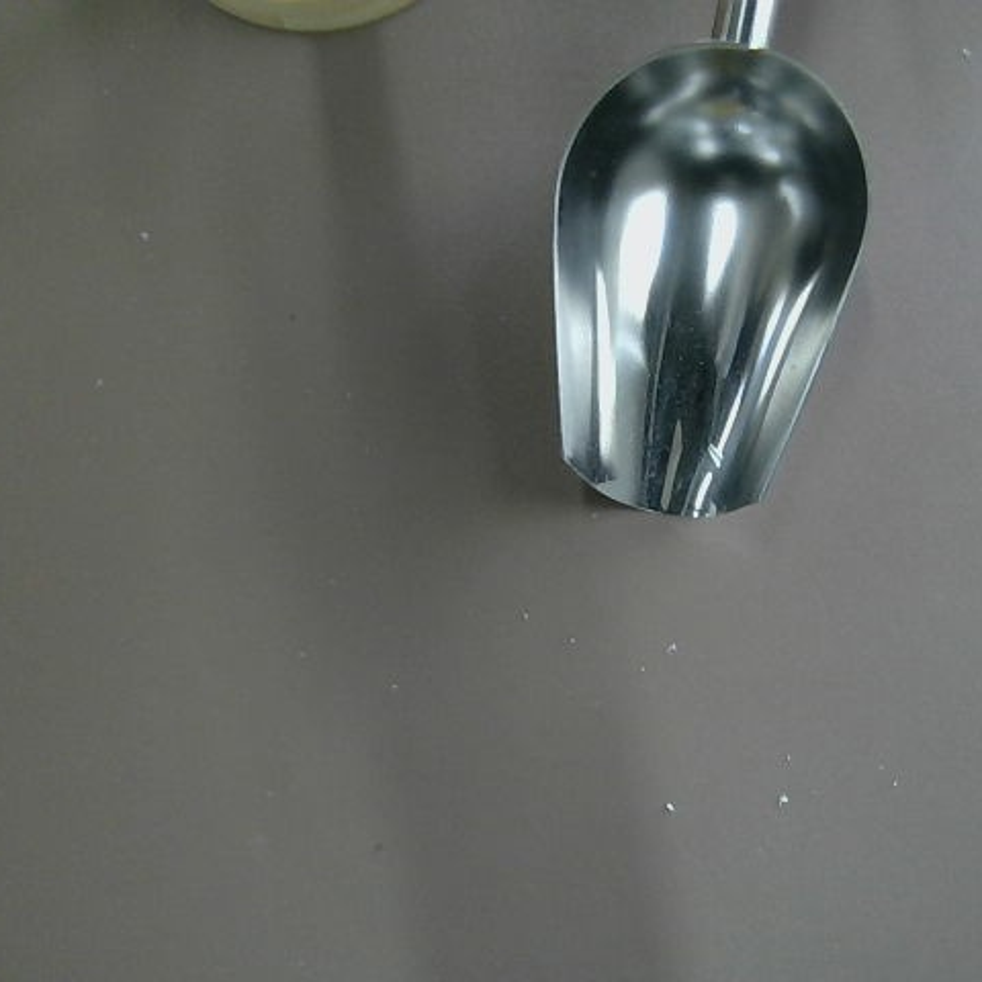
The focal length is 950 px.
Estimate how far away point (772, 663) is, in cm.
32.8
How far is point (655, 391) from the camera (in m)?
0.315
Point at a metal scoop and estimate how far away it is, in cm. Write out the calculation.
Location: (710, 285)
Edges: (710, 39), (710, 516)
Size in pixels = 516 − 39 = 477 px
Physical size ≈ 14.8 cm
Distance = focal length × physical size / size in pixels = 950 × 14.8 / 477 = 29.5 cm
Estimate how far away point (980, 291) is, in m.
0.323
